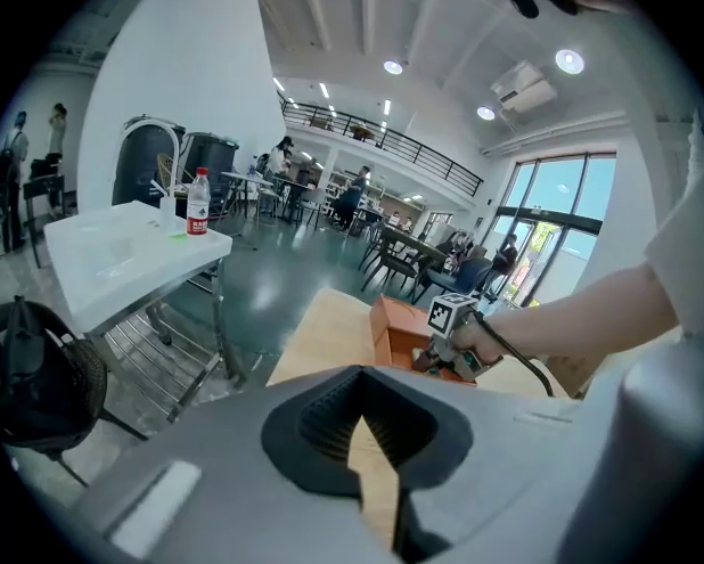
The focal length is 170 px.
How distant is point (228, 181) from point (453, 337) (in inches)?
109.42

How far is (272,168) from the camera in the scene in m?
2.558

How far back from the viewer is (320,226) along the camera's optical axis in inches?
147.77

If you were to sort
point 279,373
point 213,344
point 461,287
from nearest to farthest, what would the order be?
point 279,373 < point 213,344 < point 461,287

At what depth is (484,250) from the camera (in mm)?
4330

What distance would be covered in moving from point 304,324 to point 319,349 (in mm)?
79

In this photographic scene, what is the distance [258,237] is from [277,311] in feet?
4.290

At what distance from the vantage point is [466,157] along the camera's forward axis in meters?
4.710

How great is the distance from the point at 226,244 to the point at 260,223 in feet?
7.498

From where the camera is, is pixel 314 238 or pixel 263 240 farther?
pixel 314 238

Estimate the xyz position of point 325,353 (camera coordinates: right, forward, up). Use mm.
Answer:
(-56, 342, -149)

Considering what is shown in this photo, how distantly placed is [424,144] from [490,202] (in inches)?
118.01

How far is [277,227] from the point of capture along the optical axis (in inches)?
100.79

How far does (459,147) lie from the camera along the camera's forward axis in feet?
15.048

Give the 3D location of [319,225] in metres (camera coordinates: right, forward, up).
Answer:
(-0.749, 3.830, 1.309)

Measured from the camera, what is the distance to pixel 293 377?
0.884 feet

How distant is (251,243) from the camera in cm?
172.2

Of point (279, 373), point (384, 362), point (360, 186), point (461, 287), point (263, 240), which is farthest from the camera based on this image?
point (360, 186)

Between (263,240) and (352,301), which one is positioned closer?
(352,301)

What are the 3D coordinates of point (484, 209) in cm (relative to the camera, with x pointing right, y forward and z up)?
(430.3, 451.8, 239.5)

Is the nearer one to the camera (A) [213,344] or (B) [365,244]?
(A) [213,344]

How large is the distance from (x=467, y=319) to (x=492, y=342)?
6.3 cm

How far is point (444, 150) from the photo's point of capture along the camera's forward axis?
476.2cm
